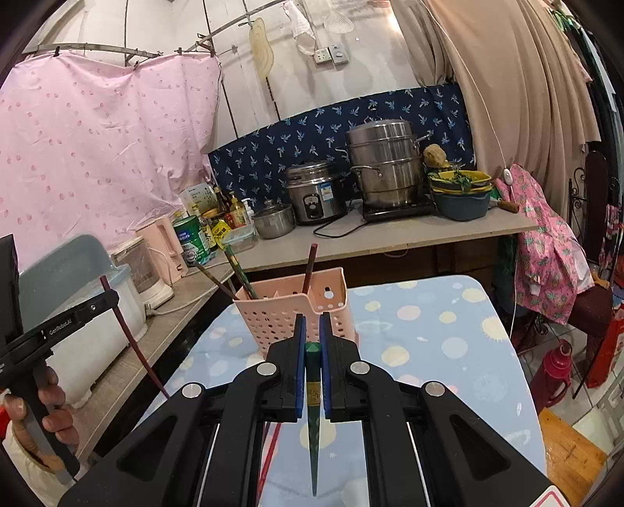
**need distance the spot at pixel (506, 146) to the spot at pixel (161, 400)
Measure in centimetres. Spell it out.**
one hundred fifty-three centimetres

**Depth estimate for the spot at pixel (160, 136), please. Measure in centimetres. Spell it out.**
ninety-one centimetres

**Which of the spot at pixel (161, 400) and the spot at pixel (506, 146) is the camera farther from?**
the spot at pixel (506, 146)

